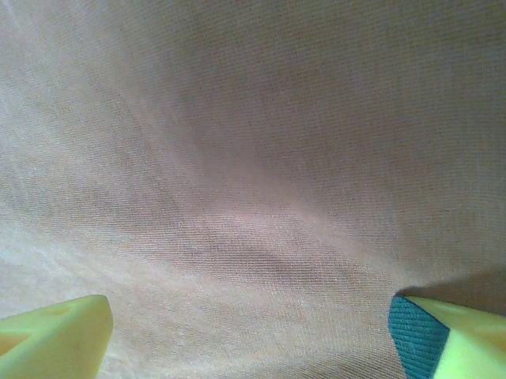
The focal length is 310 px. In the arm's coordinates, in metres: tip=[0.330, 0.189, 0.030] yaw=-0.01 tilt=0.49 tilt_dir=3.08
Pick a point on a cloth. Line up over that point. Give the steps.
Cloth: at (247, 170)
Where the gripper would land: (276, 279)
Offset right in the picture ≈ -0.013 m
Offset up in the picture ≈ 0.036 m
Picture right, in the arm's axes = (cos(yaw), sin(yaw)) = (cos(-0.01), sin(-0.01)) = (1.000, -0.010)
Picture up, in the arm's axes = (-sin(yaw), cos(yaw)) = (0.010, 1.000)
Move = offset right × picture right + offset up × picture up = -0.013 × (1.000, -0.010) + 0.036 × (0.010, 1.000) = (-0.013, 0.036) m
Goal = tip + move = (0.330, 0.189) + (-0.013, 0.036) = (0.317, 0.225) m
Distance to move = √((-0.013)² + 0.036²) = 0.038 m
Lined up to begin with (within 0.02 m)? 0.038 ≥ 0.02, so no
